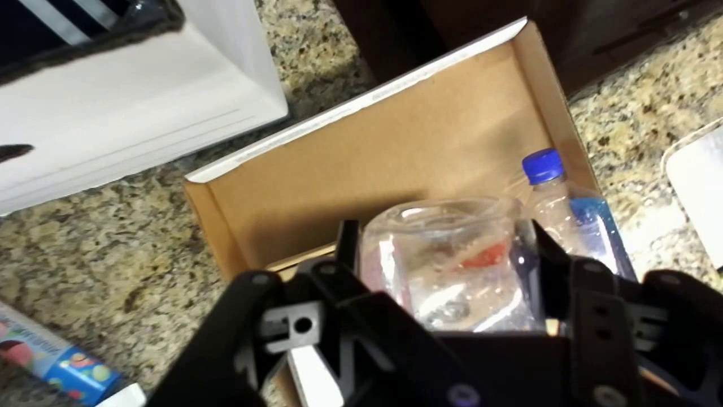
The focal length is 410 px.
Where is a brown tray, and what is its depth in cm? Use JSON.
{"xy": [350, 164], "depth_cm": 39.0}
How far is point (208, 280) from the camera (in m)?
0.401
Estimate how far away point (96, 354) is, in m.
0.405
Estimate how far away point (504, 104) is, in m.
0.388
